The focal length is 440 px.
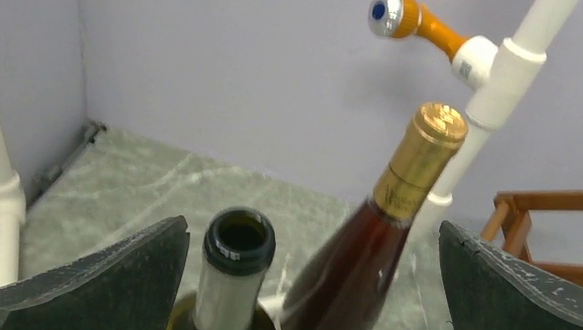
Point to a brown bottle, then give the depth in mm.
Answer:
[357,257], 272 mm

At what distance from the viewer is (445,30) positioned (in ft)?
1.208

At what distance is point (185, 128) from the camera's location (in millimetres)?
599

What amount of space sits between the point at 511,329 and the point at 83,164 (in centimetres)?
56.3

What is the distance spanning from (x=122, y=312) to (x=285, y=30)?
0.425 meters

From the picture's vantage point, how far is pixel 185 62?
540mm

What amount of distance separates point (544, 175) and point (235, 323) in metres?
0.481

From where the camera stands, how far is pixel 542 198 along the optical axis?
420mm

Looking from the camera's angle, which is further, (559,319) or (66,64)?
(66,64)

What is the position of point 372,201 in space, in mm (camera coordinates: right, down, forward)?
(48, 22, 254)

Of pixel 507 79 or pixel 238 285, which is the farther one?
pixel 507 79

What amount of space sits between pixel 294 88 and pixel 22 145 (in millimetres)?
305

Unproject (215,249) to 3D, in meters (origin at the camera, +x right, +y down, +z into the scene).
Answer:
(-0.029, 0.033, 0.170)

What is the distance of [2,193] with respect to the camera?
0.456 m

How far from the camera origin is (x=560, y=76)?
1.471 feet

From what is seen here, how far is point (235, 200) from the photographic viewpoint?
570 mm

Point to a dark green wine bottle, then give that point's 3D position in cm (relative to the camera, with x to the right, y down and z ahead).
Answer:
[225, 309], at (-2.9, 6.3, 19.1)

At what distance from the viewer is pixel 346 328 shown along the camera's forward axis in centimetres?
31.0

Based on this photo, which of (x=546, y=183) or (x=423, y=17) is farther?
(x=546, y=183)
